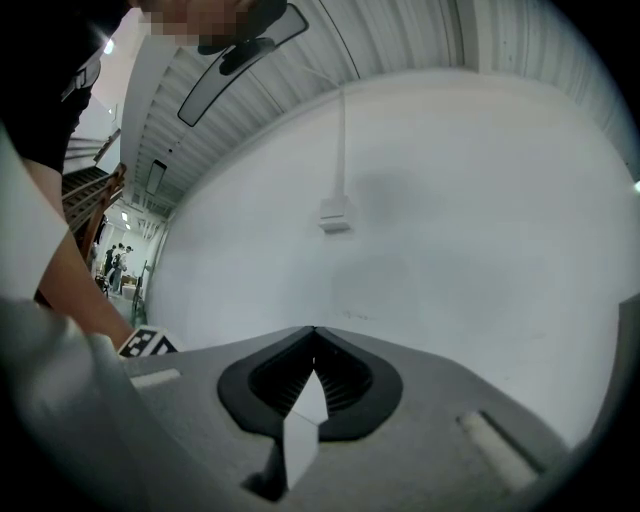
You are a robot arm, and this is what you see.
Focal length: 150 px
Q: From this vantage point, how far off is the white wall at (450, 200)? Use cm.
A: 28.5cm.
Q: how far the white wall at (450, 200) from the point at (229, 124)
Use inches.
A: 75.8in.
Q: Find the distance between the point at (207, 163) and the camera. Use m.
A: 1.682m.
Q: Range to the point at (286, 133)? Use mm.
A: 822mm.
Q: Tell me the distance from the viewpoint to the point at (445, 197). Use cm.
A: 29.3cm.
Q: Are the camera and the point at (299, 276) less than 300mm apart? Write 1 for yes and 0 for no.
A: 0
